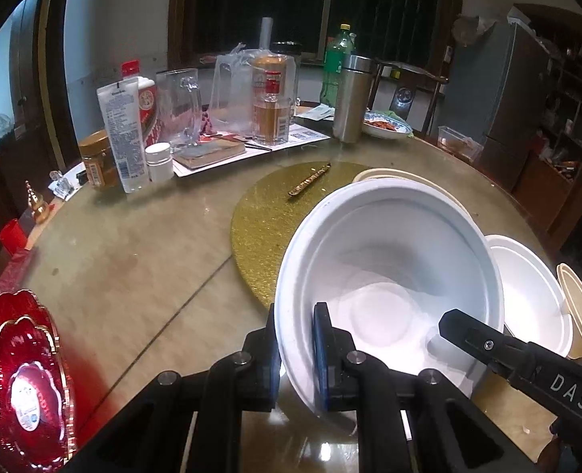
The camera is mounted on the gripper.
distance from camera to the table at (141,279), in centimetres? Approx. 22.3 cm.
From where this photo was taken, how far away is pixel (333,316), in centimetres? Approx. 13.1 cm.
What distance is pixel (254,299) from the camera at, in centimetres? Approx. 22.4 cm.
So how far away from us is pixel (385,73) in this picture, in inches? Approx. 48.5 in.
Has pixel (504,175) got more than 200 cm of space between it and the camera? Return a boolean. False
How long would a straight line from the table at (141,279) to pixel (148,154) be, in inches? Approx. 6.8 in.
